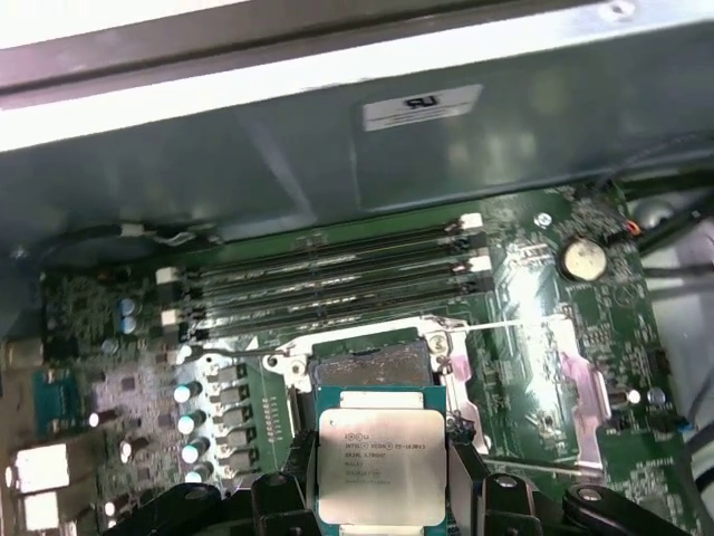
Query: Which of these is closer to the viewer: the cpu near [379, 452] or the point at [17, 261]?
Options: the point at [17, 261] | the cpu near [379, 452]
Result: the cpu near [379, 452]
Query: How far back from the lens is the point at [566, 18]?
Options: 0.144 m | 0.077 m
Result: 0.077 m
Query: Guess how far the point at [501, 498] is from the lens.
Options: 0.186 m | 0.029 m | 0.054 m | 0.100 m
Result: 0.100 m
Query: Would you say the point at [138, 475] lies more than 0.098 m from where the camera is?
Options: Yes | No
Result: Yes
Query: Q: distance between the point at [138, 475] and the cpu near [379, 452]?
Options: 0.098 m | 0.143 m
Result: 0.143 m
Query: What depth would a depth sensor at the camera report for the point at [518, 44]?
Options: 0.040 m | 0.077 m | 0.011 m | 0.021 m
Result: 0.077 m
